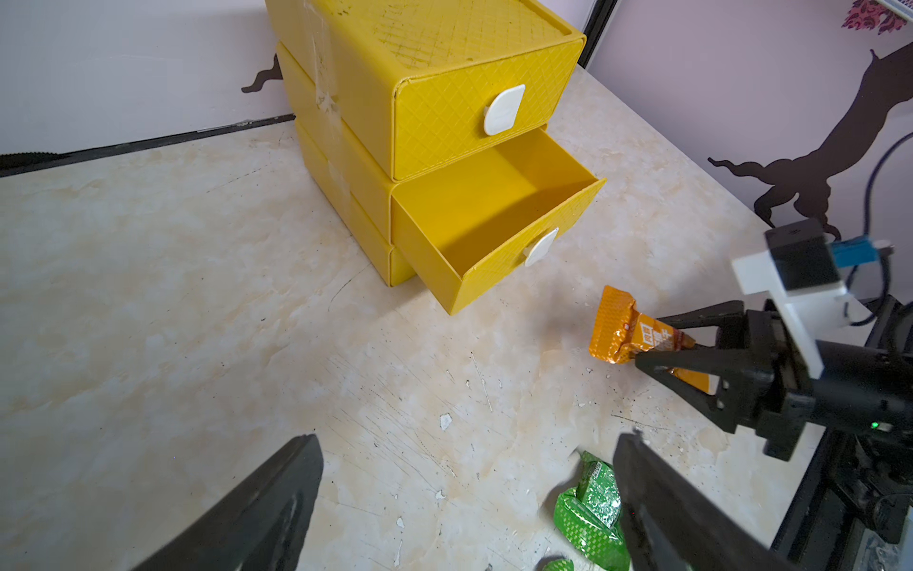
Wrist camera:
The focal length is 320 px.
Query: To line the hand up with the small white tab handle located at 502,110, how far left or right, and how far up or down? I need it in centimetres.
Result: 3cm right and 8cm up to line up with the small white tab handle located at 502,110.
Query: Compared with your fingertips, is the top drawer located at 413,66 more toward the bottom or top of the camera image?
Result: The top drawer located at 413,66 is nearer the top of the camera image than the fingertips.
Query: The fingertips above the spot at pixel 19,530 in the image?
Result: Yes.
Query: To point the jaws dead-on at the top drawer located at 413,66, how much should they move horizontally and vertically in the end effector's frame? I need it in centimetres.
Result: The sideways and vertical offset from the gripper's axis to the top drawer located at 413,66 is 3cm left and 10cm up.
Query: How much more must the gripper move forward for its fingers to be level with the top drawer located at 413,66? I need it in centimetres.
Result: That'd be 16cm.
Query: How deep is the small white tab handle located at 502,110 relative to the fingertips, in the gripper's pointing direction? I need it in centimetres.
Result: Still 21cm.
